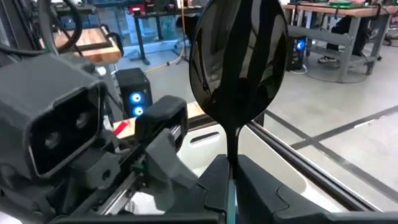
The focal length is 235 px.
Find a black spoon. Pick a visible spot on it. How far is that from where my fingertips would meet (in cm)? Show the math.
Where the fingertips would meet: pixel (237, 168), depth ≈ 10.9 cm
Black spoon: pixel (237, 60), depth ≈ 8.6 cm
Forward = object depth - fingertip depth = 8.6 - 10.9 = -2.3 cm
Right of the fingertips ≈ -0.2 cm
Down from the fingertips ≈ -4.3 cm
Straight-line distance = √(forward² + right² + down²) = √((-2.3)² + (-0.2)² + (-4.3)²) = 4.9 cm
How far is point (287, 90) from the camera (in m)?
2.710
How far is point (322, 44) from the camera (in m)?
3.205
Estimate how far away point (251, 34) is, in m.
0.082
